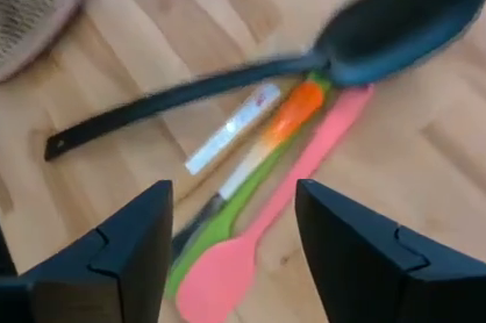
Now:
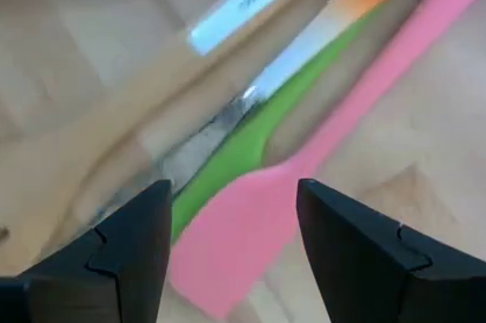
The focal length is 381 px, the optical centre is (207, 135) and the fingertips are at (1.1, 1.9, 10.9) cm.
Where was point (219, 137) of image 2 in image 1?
[204, 222]
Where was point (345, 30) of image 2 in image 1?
[270, 154]
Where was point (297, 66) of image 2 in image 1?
[244, 177]
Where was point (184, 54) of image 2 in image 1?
[186, 174]
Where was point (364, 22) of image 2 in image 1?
[280, 149]
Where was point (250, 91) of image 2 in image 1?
[220, 193]
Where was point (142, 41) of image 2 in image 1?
[165, 168]
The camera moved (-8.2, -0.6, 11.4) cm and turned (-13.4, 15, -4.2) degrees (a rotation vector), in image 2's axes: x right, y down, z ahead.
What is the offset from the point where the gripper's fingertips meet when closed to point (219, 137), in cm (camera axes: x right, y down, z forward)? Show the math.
Same point in image 1: (204, 222)
Lens distortion: small
Without the rotation = (204, 222) rotated by (13.4, -15, 4.2) degrees = (99, 128)
Disparity in x = 99 - 219 = -120 px
Pixels from centre = 99 - 207 = -108 px
Depth = (focal length * move right - pixels from centre * move ahead) / disparity = (381 * (-8.2) - (-108) * 11.4) / (-120) = (-3124.2 - (-1231.2)) / (-120) = -1893 / (-120) = 15.8 cm
Right of the camera = (x - centre x) * depth / focal length = (219 - 207) * 15.8 / 381 = 0.5 cm
Down from the camera = (y - centre y) * depth / focal length = (137 - 135) * 15.8 / 381 = 0.1 cm
Offset = (right, down, depth) - fingertips = (0.5, 0.1, 15.8) - (1.1, 1.9, 10.9) = (-0.6, -1.8, 4.9) cm
Between the fingers? no
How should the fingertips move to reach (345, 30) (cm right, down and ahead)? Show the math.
Same point in image 1: (270, 154)
Lens distortion: small
Without the rotation = (270, 154) rotated by (13.4, -15, 4.2) degrees = (171, 65)
Disparity in x = 171 - 345 = -174 px
Pixels from centre = 171 - 207 = -36 px
Depth = (focal length * move right - pixels from centre * move ahead) / disparity = (381 * (-8.2) - (-36) * 11.4) / (-174) = (-3124.2 - (-410.4)) / (-174) = -2713.8 / (-174) = 15.6 cm
Right of the camera = (x - centre x) * depth / focal length = (345 - 207) * 15.6 / 381 = 5.7 cm
Down from the camera = (y - centre y) * depth / focal length = (30 - 135) * 15.6 / 381 = -4.3 cm
Offset = (right, down, depth) - fingertips = (5.7, -4.3, 15.6) - (1.1, 1.9, 10.9) = (4.6, -6.2, 4.7) cm
Between the fingers? no
